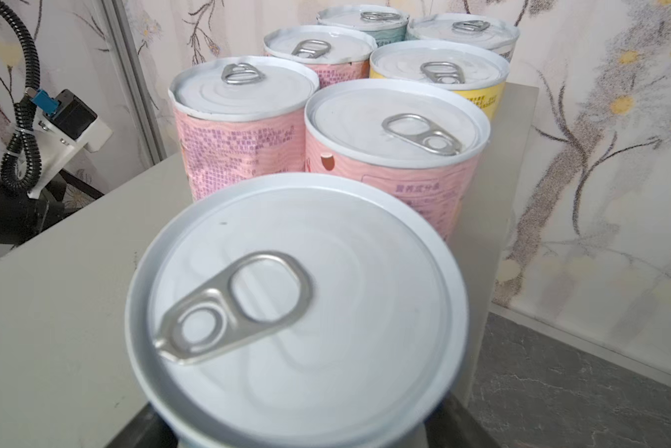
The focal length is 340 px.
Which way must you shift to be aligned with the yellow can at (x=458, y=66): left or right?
right
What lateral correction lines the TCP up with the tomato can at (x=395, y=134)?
right 0.039 meters
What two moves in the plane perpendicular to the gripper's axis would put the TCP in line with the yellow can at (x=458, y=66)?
right 0.089 meters, then up 0.073 meters
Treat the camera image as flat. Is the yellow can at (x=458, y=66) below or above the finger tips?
above
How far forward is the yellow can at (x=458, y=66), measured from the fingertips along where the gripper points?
0.138 meters
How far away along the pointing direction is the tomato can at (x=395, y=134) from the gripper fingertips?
0.069 meters
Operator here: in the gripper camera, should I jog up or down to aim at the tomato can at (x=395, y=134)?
up
